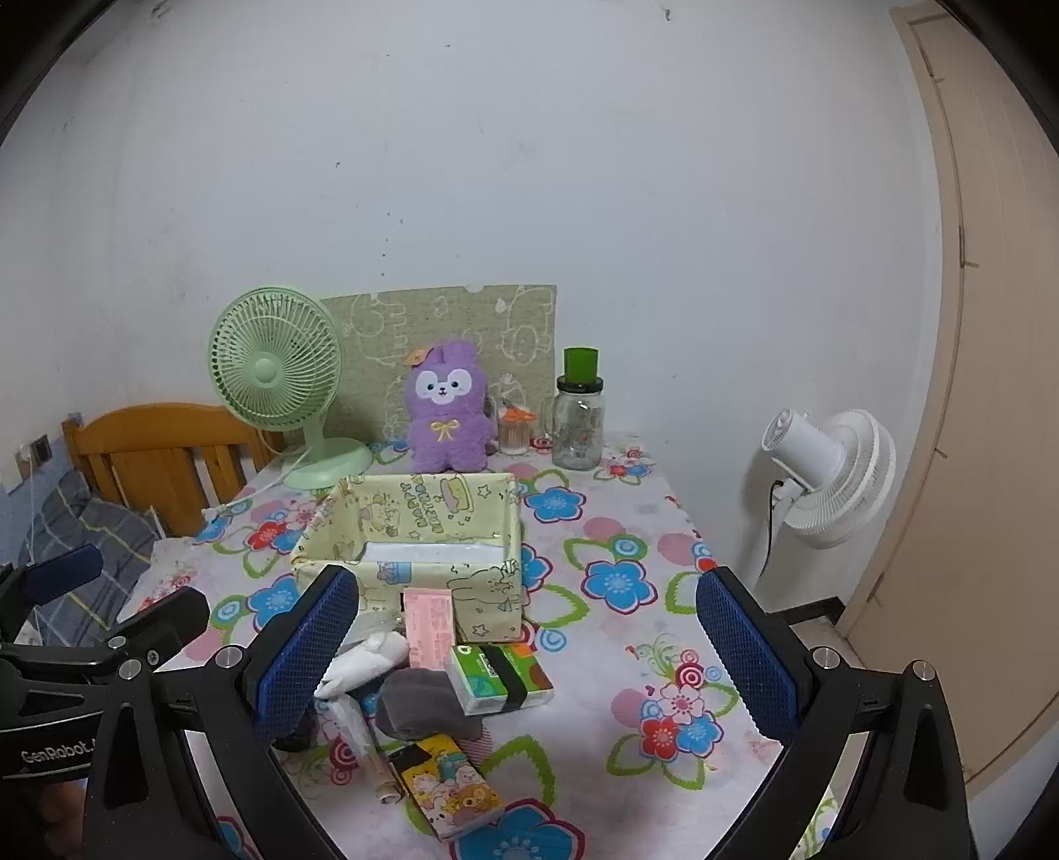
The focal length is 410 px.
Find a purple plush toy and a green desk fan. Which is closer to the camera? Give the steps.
Purple plush toy: pixel (450, 428), depth ≈ 61.9 cm
Green desk fan: pixel (273, 341), depth ≈ 45.7 cm
Depths: 45.7 < 61.9
Closer: green desk fan
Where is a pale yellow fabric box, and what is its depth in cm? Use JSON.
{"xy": [380, 509], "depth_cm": 43.7}
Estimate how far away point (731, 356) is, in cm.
71.5
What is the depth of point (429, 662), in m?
0.289
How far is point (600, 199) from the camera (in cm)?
59.2
